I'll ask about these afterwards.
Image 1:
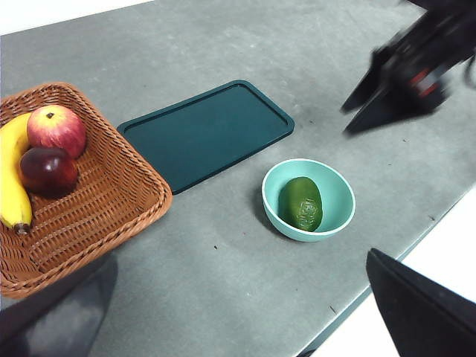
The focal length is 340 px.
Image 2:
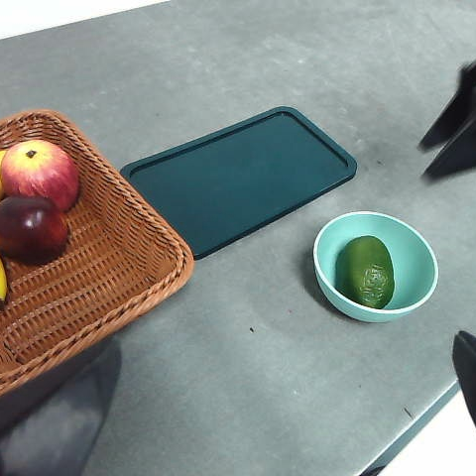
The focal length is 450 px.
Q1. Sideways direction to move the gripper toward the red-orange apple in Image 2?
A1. left

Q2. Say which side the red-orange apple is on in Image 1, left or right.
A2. left

